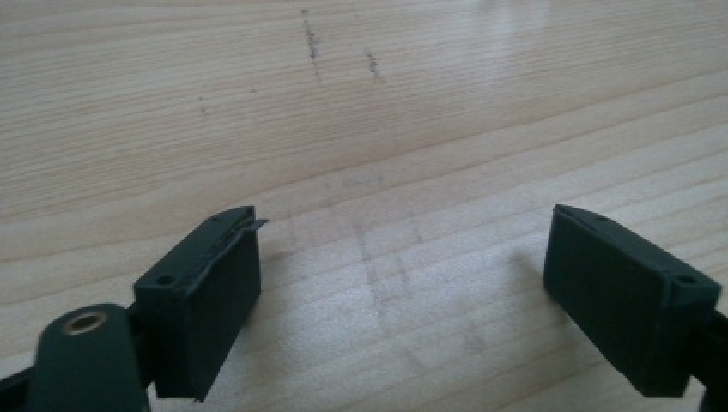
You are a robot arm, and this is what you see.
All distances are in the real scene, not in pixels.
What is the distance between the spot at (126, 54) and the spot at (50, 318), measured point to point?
~10.2cm
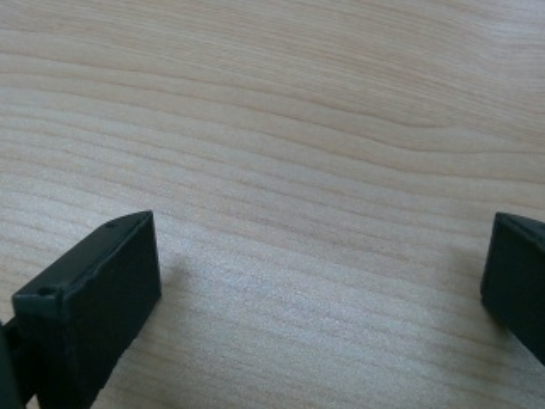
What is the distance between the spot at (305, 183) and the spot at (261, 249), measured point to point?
~2.6cm
